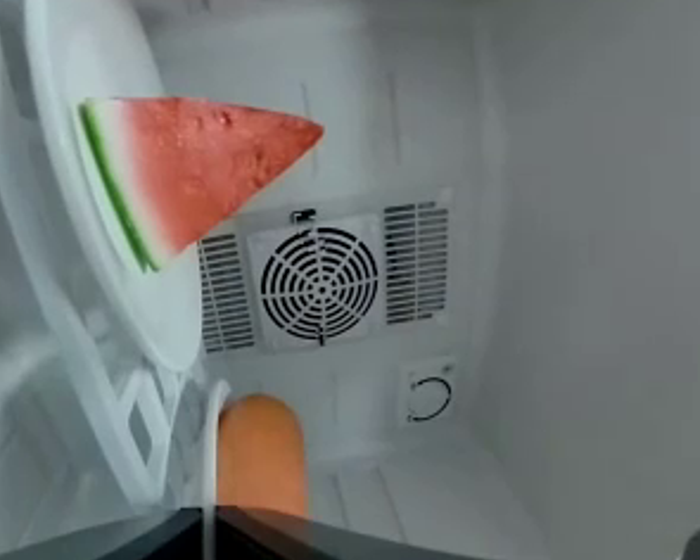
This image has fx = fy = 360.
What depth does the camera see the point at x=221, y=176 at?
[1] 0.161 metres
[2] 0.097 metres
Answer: 2
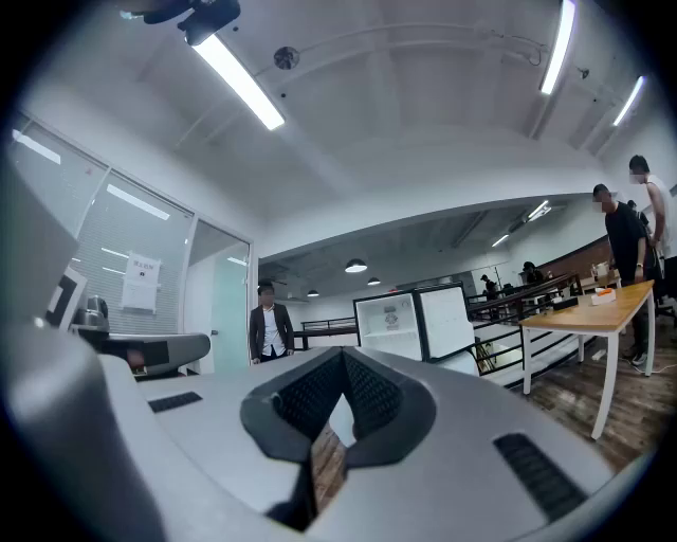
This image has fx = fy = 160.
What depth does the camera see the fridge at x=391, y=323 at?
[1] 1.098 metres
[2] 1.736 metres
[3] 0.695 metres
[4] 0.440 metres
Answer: 1
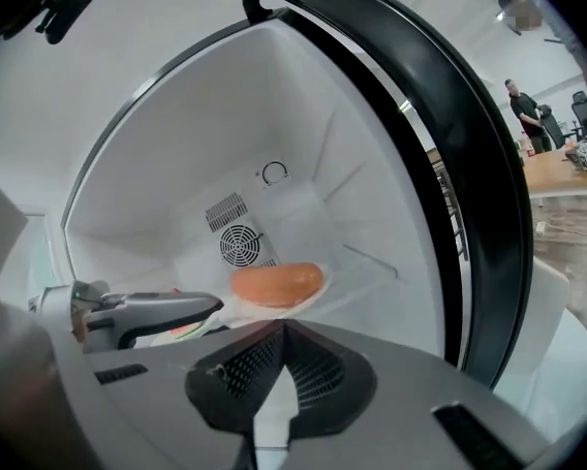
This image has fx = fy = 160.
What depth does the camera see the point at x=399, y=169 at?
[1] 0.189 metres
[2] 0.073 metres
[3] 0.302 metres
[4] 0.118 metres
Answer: 2
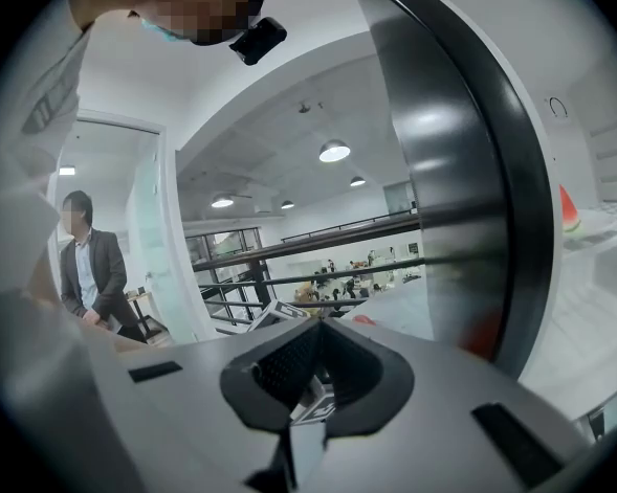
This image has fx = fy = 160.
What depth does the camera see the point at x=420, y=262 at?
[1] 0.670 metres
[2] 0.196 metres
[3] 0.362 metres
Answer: 1
